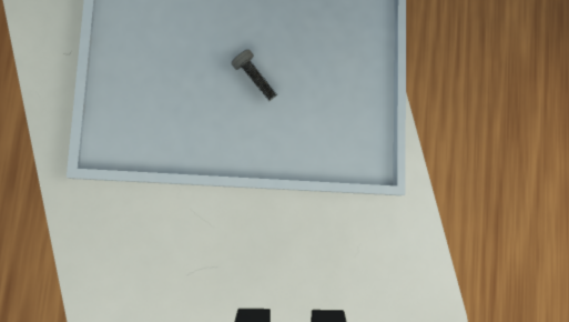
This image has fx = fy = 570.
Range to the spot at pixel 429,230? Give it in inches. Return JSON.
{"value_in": 15.2}
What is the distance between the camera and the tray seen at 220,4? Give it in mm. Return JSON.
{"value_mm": 372}
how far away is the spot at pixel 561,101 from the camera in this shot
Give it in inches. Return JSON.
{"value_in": 16.5}
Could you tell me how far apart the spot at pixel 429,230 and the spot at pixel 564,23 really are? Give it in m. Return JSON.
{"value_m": 0.194}
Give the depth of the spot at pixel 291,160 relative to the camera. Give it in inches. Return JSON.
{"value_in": 14.6}
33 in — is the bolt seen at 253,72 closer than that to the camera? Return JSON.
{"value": true}
